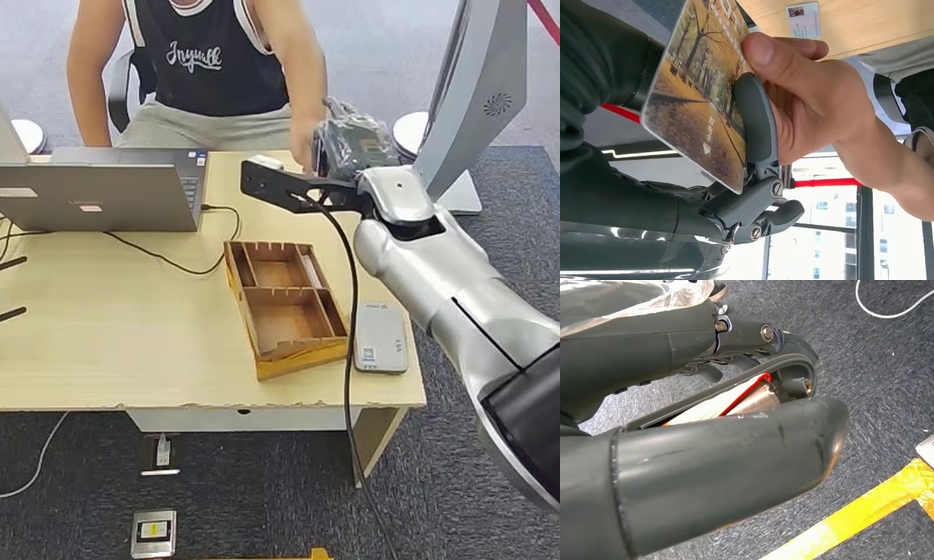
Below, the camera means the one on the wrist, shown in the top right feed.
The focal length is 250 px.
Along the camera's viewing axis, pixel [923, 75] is 0.676 meters out.
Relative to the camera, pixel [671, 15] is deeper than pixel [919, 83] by 0.870 meters.
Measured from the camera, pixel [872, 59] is 0.707 meters away.
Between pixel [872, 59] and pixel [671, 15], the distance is 1.276 meters.
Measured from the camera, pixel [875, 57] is 0.697 meters away.
